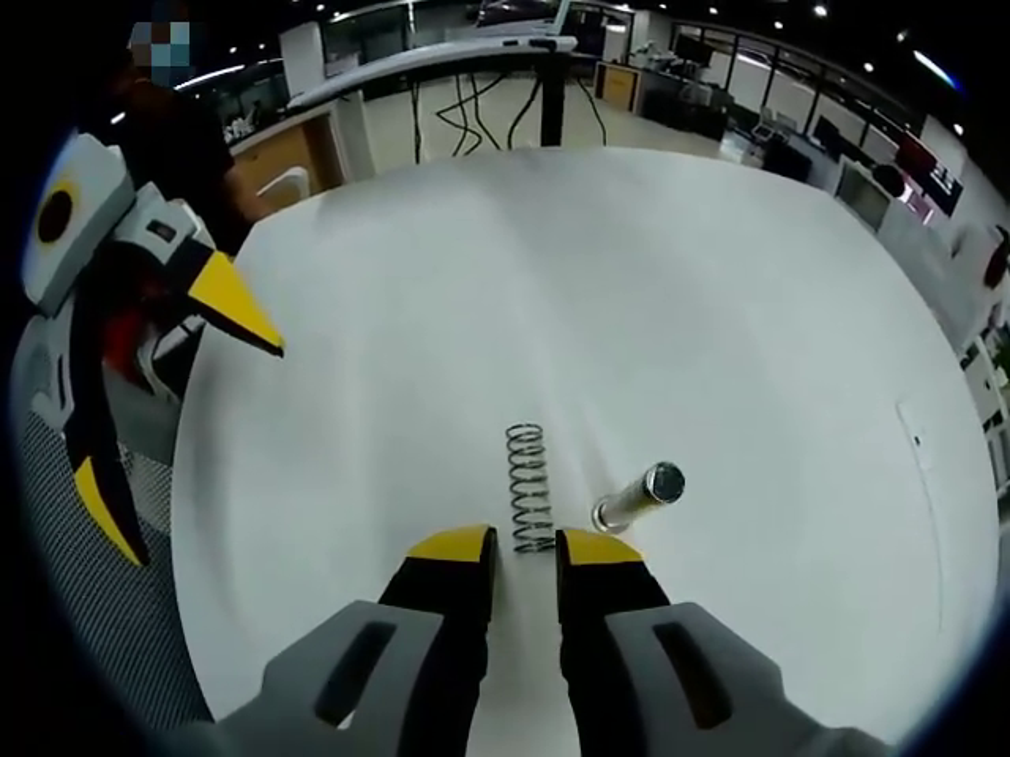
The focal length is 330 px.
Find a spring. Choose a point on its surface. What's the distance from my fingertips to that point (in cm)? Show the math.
Where the fingertips would meet: at (527, 537), depth ≈ 12.5 cm
Spring: at (524, 437), depth ≈ 14.8 cm
Ahead = object depth - fingertip depth = 14.8 - 12.5 = 2.3 cm
Right of the fingertips ≈ -0.1 cm
Down from the fingertips ≈ -3.8 cm
Straight-line distance = √(ahead² + right² + down²) = √(2.3² + (-0.1)² + (-3.8)²) = 4.4 cm
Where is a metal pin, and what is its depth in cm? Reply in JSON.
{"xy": [657, 488], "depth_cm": 7.9}
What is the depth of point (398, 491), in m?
0.14
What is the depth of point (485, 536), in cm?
9.8
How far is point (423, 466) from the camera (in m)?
0.14
